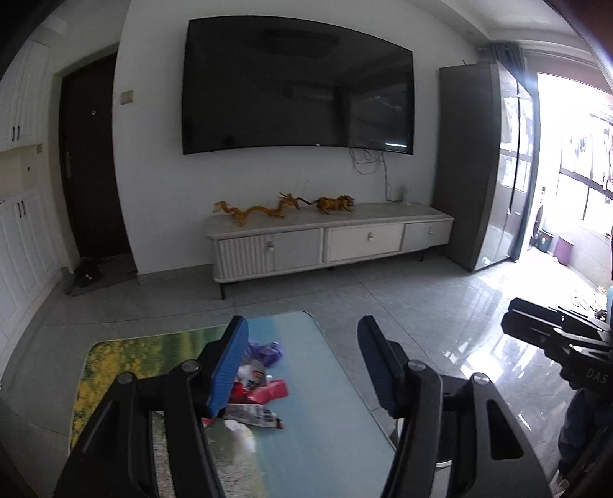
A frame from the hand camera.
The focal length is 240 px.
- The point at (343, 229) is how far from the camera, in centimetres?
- about 135.3 centimetres
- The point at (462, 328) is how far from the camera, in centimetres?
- about 106.2 centimetres
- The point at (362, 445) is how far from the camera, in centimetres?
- about 26.4 centimetres
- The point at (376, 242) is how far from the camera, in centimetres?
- about 147.2 centimetres
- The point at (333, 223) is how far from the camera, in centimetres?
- about 131.3 centimetres
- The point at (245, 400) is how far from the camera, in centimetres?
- about 30.4 centimetres
